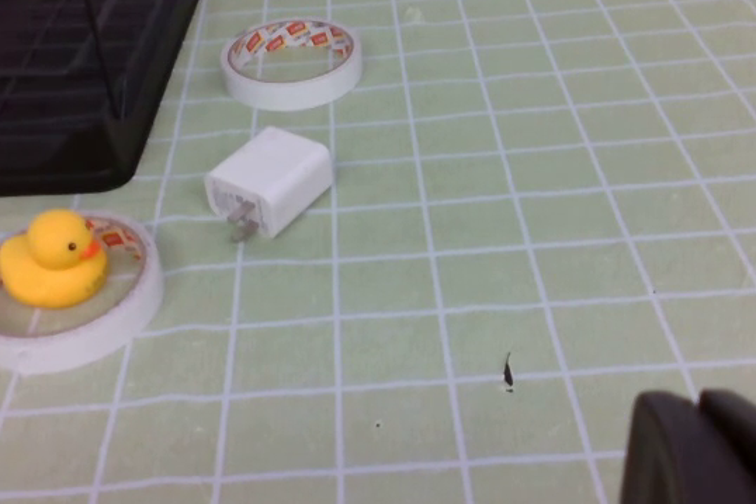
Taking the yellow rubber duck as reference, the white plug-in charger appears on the right side in the photo.
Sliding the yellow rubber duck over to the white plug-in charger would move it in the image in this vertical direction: up.
